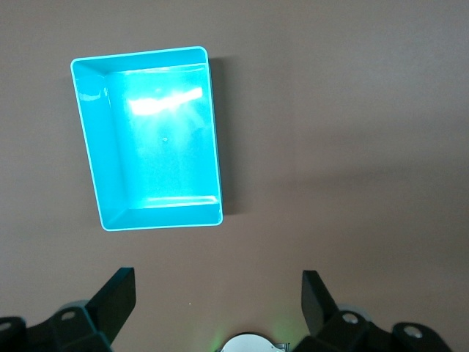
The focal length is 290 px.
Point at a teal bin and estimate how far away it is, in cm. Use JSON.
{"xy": [138, 54], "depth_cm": 48.3}
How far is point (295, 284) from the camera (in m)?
0.68
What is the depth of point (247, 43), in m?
0.56
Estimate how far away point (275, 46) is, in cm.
56.0
